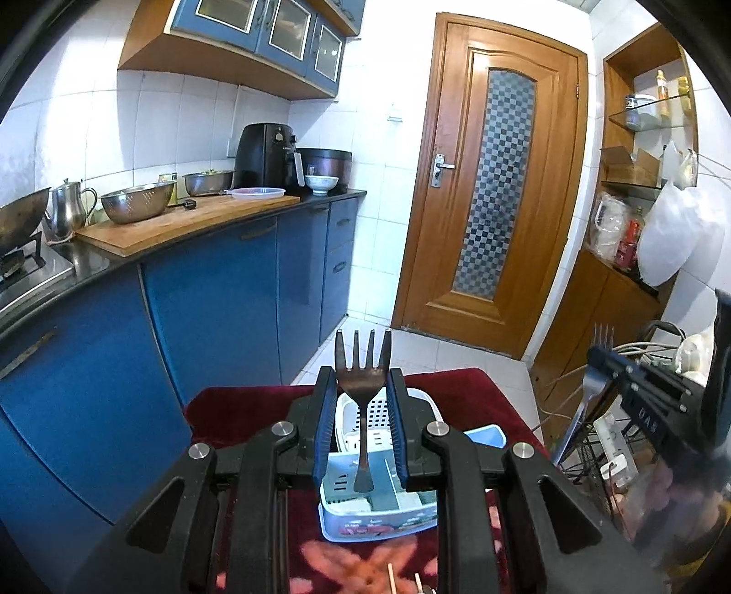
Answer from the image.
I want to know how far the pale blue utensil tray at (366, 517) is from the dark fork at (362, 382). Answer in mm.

163

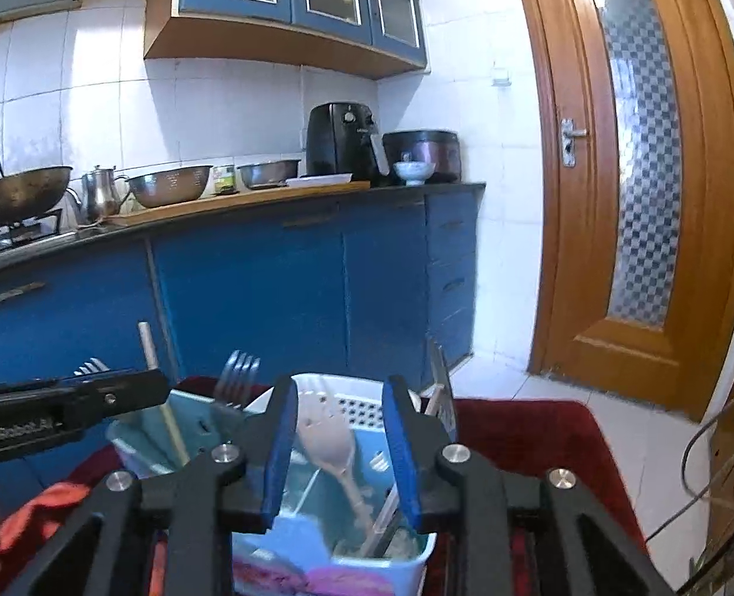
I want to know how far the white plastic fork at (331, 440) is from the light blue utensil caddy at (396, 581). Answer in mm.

87

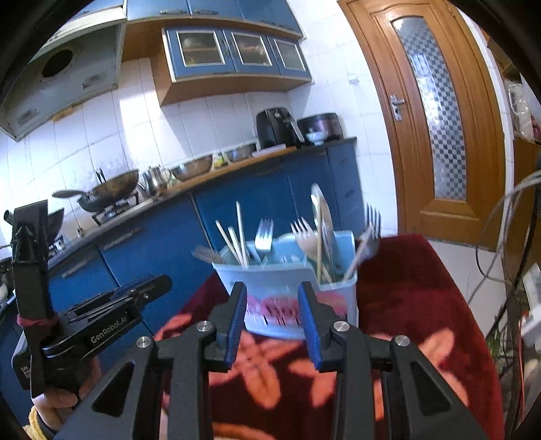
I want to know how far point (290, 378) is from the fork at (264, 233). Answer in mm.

211

